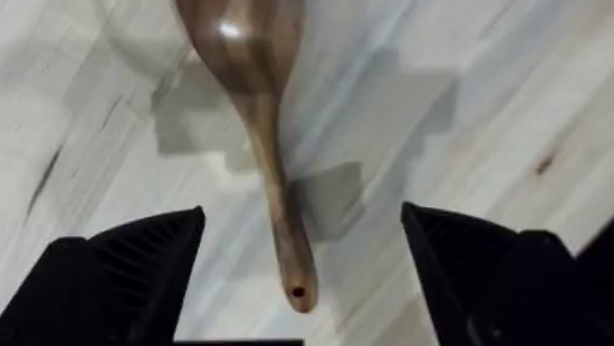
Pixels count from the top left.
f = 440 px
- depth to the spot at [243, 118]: 26.2 cm.
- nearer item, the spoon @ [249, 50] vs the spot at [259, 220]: The spoon @ [249, 50].
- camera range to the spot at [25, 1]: 23.1 cm.
